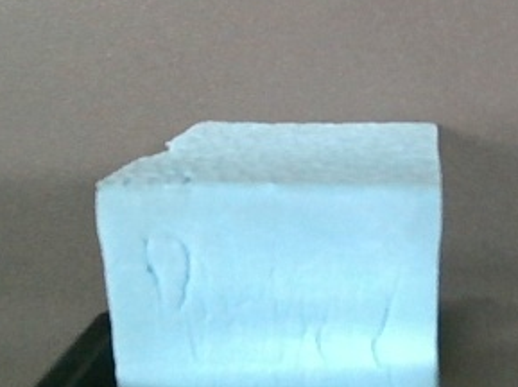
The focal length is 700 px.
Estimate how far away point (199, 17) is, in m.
0.168
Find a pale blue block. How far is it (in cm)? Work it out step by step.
Position in the image: (271, 251)
Edge pixels: (114, 322), (437, 320)
Size in the image = √((437 − 114)² + (322 − 320)²) = 323 px
True size ≈ 5.4 cm
Distance = focal length × true size ÷ size in the image = 700 × 5.4 ÷ 323 = 11.7 cm
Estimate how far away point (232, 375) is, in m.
0.116
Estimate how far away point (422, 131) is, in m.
0.161
